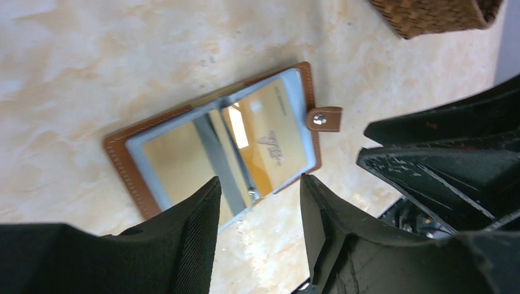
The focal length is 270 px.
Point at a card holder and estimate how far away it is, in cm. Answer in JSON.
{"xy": [179, 148], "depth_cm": 16.9}
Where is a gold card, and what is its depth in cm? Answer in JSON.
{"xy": [259, 117], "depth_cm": 19.9}
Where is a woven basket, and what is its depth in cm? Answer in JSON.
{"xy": [416, 18], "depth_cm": 25.2}
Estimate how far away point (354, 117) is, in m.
0.288
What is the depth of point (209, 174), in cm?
18.8
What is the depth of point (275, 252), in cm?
26.8
